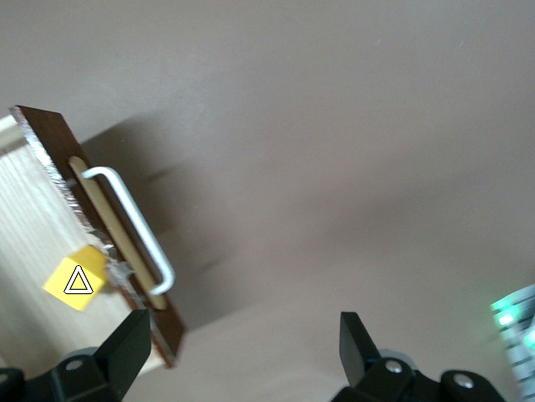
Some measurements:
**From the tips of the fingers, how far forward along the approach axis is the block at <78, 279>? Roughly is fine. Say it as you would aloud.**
Twenty centimetres.

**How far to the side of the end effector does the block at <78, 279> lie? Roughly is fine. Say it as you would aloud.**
Twenty-one centimetres left.

